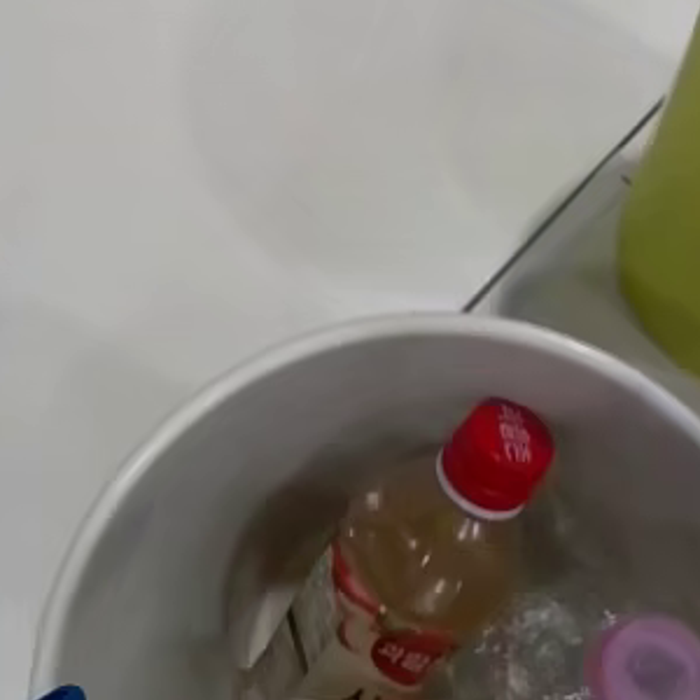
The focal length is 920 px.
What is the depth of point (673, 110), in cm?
35.2
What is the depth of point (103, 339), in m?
0.464
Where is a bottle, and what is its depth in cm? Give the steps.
Position in the image: (423, 561)
Endpoints: (342, 523), (496, 615)
Apparent span = sqrt((496 - 342)**2 + (615 - 523)**2) = 179 px
Actual span ~ 6.3 cm
Distance from the camera = focal length * actual span / apparent span = 920 * 6.3 / 179 = 32.4 cm
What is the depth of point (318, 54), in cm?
50.0
